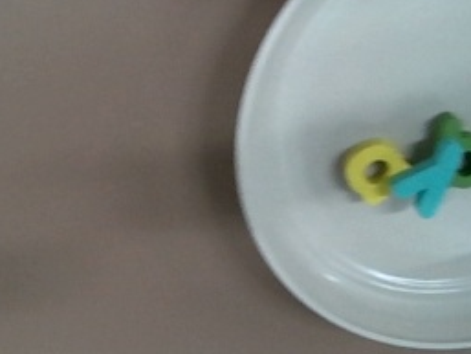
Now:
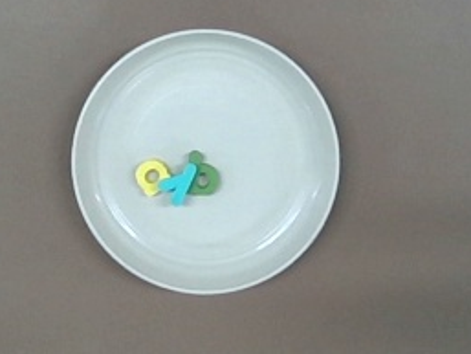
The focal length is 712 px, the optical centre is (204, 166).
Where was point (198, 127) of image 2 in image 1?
[455, 73]
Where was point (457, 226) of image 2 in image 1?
out of view
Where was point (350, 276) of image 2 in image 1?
out of view
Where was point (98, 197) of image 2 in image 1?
[282, 220]
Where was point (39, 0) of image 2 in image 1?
out of view
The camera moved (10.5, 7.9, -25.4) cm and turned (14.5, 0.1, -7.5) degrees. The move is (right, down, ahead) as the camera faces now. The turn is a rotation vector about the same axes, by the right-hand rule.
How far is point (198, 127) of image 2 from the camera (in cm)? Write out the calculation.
Same point in image 1: (455, 73)
Lens distortion: small
Corrected for the turn = (455, 73) rotated by (-14.5, -0.1, 7.5) degrees = (453, 287)
Parallax in x = 453 - 198 = 255 px
Pixels from centre = 453 - 204 = 249 px
Depth = (focal length * move right - pixels from centre * move ahead) / parallax = (712 * 10.5 - 249 * (-25.4)) / 255 = (7476 - (-6324.6)) / 255 = 13800.6 / 255 = 54.1 cm
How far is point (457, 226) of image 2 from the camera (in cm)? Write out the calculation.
Same point in image 1: out of view, so can't triangulate
Depth ~ 55.7 cm
